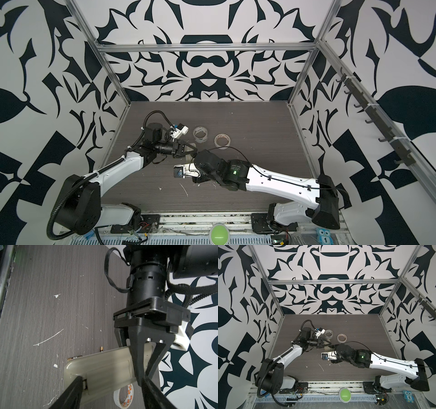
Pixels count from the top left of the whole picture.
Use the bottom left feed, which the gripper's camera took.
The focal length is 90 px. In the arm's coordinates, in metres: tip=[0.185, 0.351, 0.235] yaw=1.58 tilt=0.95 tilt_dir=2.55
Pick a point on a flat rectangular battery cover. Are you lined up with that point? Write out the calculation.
Flat rectangular battery cover: pixel (108, 375)
Spot straight below the gripper: (103, 378)
Offset right in the picture ≈ 0.006 m
Offset up in the picture ≈ 0.002 m
Picture right, in the arm's axes = (cos(yaw), sin(yaw)) = (cos(1.58), sin(1.58)) = (-0.009, 1.000)
Picture up, in the arm's axes = (-sin(yaw), cos(yaw)) = (-1.000, -0.009)
Move = offset right × picture right + offset up × picture up = 0.006 × (-0.009, 1.000) + 0.002 × (-1.000, -0.009) = (-0.002, 0.006) m
Goal = tip + move = (0.185, 0.351) + (-0.002, 0.006) = (0.183, 0.357) m
Length of the move = √((-0.002)² + 0.006²) = 0.006 m
Lined up (within 0.02 m)? 0.006 < 0.02, so yes
